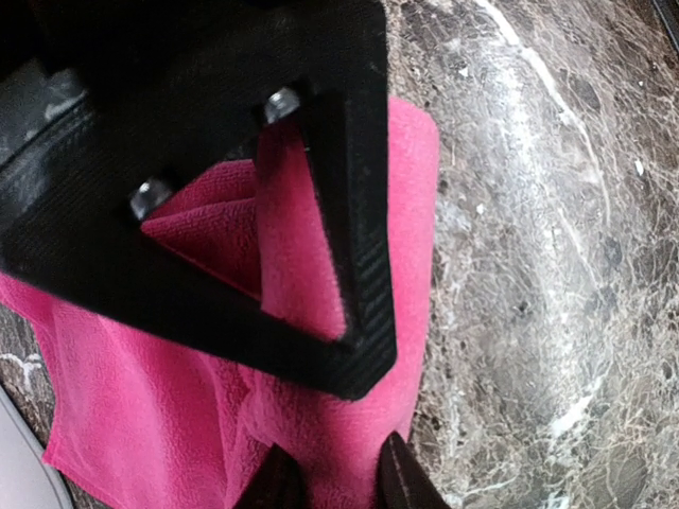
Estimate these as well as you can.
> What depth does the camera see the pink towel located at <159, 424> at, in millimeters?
118 millimetres.
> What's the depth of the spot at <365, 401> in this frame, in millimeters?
78 millimetres.
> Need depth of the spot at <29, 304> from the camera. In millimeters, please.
136 millimetres.
